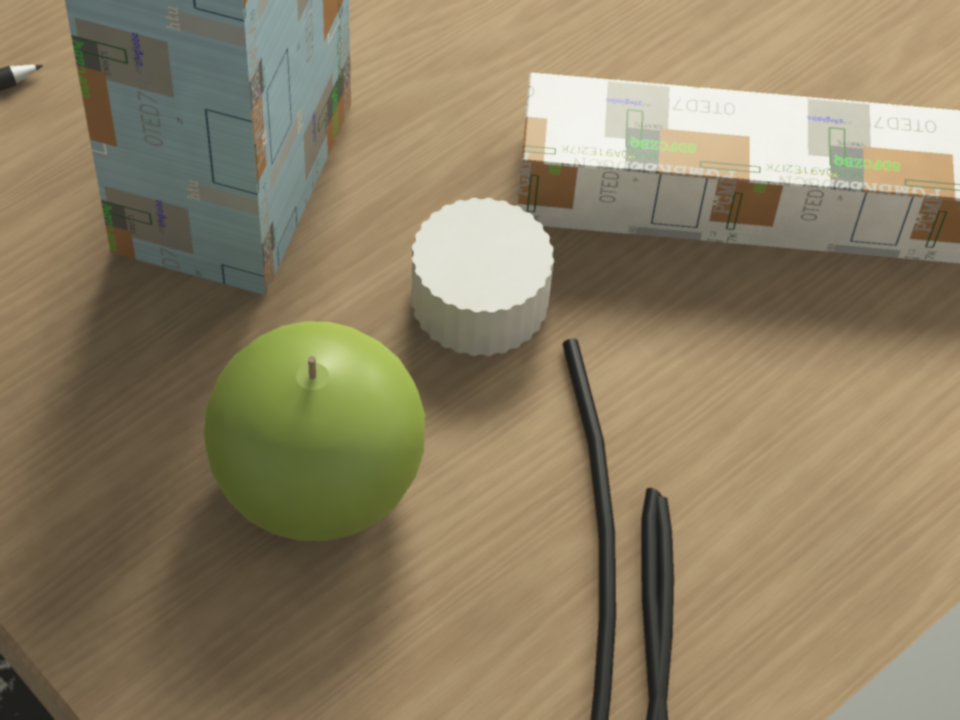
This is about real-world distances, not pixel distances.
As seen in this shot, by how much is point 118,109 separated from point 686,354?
0.23 meters

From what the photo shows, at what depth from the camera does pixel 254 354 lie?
68.6 cm

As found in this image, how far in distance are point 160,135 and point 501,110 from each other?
0.17m

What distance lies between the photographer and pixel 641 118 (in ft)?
2.56

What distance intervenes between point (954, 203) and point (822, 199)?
0.158 feet

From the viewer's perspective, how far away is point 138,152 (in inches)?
28.53

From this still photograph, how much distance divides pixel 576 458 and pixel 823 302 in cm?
11.9

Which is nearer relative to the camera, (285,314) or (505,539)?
(505,539)

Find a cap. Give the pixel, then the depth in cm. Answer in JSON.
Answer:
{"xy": [481, 276], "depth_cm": 75.0}

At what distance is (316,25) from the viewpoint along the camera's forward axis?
29.10 inches

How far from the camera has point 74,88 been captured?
827 millimetres

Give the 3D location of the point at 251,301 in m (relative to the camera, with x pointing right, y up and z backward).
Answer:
(-0.085, 0.022, -0.774)

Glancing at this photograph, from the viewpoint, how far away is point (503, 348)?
76.3 cm

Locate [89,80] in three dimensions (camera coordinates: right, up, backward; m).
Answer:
(-0.131, 0.094, -0.699)

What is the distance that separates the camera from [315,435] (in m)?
0.67

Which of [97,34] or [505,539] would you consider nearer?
[97,34]

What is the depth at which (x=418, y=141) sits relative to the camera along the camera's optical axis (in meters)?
0.82

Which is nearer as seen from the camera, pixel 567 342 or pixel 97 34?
pixel 97 34
